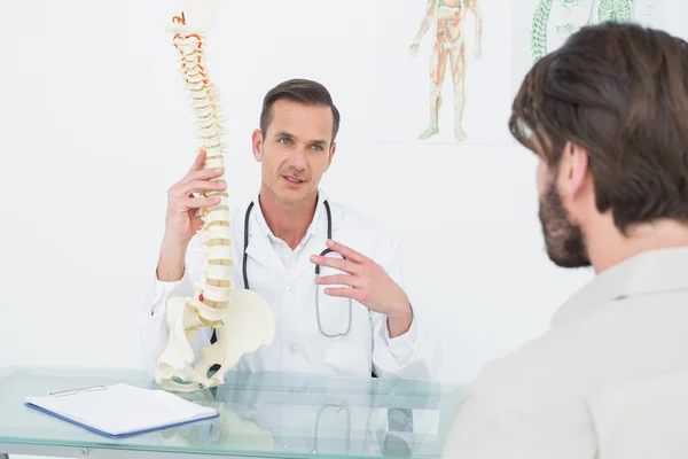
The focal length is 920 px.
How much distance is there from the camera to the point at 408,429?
69.7 inches

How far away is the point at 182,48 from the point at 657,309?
4.72ft

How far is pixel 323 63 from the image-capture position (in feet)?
12.8

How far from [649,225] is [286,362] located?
1.68m

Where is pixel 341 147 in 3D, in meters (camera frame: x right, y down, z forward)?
(-0.01, -0.35, 3.89)

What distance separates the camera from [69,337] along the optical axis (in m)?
4.16

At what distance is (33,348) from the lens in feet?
13.8

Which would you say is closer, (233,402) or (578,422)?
(578,422)

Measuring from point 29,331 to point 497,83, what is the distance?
2.35m

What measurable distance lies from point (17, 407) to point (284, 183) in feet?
3.52

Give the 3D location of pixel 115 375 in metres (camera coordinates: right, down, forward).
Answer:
(-0.54, 0.35, 2.20)

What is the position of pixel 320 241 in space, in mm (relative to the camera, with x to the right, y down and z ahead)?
(-72, 37, 2846)

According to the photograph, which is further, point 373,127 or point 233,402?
point 373,127

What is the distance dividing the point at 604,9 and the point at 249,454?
9.65 ft

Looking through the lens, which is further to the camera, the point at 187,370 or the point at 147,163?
the point at 147,163

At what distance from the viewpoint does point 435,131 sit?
3930 mm

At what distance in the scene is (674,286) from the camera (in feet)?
3.42

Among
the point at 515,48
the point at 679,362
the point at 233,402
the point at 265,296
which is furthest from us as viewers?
the point at 515,48

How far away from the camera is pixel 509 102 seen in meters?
3.94

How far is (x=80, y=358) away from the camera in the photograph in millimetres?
4148

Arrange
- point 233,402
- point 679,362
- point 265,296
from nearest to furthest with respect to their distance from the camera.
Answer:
point 679,362
point 233,402
point 265,296

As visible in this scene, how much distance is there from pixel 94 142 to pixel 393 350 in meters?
2.12

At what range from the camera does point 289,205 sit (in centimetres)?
276
